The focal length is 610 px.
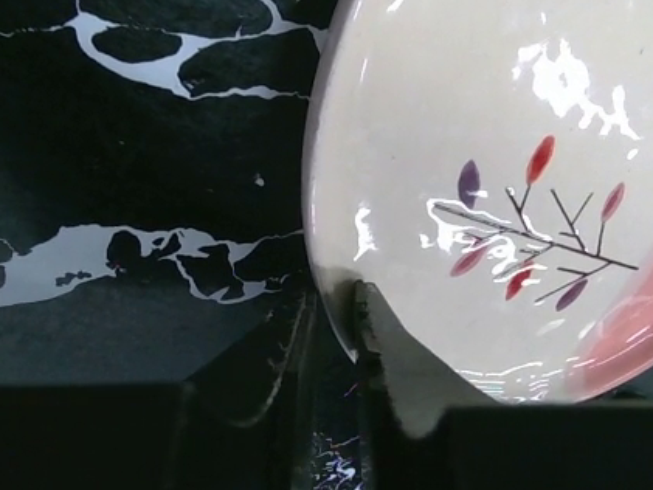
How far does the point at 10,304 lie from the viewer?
12.4 cm

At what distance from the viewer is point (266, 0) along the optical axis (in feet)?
0.359

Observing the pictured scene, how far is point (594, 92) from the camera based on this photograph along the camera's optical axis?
0.145 metres

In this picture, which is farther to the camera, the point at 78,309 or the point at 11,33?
the point at 78,309

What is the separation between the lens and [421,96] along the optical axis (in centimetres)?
12.7

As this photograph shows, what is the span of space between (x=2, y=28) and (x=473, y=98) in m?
0.092

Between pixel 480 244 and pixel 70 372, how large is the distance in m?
0.104

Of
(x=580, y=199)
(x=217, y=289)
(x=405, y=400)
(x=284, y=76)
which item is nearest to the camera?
(x=405, y=400)

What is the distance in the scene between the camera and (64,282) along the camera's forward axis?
12.6 centimetres

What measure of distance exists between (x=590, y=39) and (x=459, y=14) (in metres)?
0.037

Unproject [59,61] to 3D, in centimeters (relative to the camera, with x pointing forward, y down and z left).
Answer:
(10.2, -3.1, 4.5)

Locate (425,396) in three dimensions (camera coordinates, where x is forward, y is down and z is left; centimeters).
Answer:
(7.8, 1.9, -1.3)

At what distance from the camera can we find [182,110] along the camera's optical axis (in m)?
0.115

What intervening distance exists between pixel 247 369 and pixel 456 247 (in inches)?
3.24

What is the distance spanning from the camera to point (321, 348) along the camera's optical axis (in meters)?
0.168

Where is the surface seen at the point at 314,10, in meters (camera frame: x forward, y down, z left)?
(0.114, -0.045, 0.002)

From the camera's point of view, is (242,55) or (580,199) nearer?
(242,55)

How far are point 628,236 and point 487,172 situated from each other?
0.067 m

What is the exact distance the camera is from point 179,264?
13.4 centimetres

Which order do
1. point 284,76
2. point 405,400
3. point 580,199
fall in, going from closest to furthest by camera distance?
point 405,400, point 284,76, point 580,199

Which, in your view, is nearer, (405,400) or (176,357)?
(405,400)

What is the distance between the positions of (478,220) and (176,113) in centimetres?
8.0

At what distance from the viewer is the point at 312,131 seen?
0.120 meters
